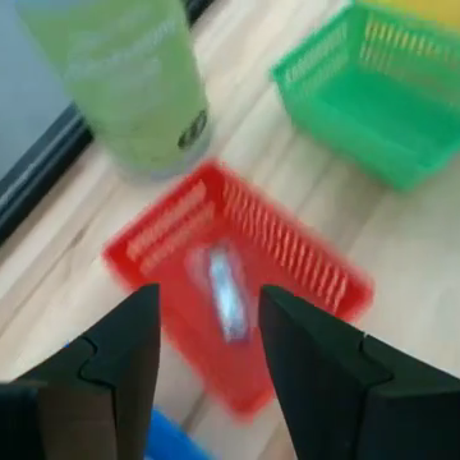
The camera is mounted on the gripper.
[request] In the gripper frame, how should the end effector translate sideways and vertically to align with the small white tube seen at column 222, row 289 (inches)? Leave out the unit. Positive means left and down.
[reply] (-1.0, 3.6)
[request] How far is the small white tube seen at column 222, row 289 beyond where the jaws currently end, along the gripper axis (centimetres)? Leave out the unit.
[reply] 18.4
